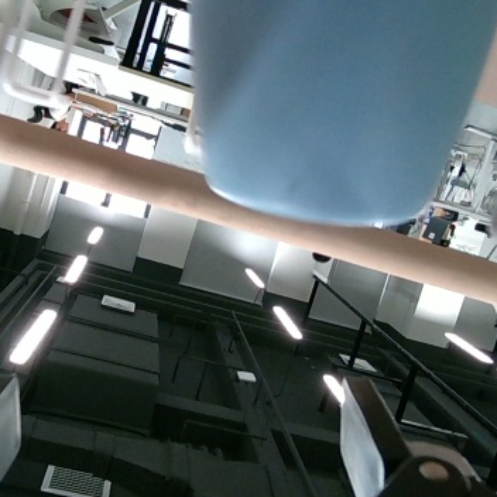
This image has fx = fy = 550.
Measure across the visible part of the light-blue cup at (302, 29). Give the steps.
Physical size ≈ 6.3 cm
Endpoints: (192, 29), (493, 29)
Apparent size = 493 − 192 = 301 px
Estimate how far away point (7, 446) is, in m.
0.142
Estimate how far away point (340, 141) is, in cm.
11.2
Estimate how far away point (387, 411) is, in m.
0.128
